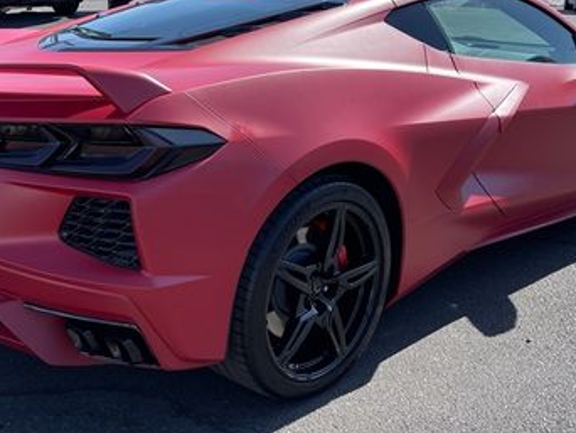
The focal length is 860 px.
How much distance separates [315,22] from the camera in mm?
3135

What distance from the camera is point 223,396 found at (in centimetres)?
306

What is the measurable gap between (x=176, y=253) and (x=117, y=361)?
39 centimetres

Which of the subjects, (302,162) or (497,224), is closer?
(302,162)

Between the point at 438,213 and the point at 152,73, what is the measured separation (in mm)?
1340

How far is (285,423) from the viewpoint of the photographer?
289 cm

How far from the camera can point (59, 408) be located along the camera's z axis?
115 inches

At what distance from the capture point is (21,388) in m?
3.05

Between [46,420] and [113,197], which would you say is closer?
[113,197]

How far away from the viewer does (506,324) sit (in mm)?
3691

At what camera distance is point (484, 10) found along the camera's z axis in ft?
13.3

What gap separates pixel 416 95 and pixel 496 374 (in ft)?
3.55

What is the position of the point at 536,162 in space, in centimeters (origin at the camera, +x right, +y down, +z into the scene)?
(111, -24, 393)

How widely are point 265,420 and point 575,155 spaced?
2.16 m

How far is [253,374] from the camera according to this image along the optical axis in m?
2.78

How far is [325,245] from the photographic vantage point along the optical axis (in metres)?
3.00

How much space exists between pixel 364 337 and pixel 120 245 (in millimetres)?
1158

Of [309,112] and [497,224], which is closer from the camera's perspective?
[309,112]

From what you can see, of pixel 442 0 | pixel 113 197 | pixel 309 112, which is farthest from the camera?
pixel 442 0

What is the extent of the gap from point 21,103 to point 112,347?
0.75 metres

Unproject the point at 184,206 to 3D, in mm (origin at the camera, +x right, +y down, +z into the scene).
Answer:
(-295, -29, 2424)

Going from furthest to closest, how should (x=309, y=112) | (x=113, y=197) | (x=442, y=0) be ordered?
1. (x=442, y=0)
2. (x=309, y=112)
3. (x=113, y=197)

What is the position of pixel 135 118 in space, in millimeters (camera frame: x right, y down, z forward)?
(-423, -271, 2358)
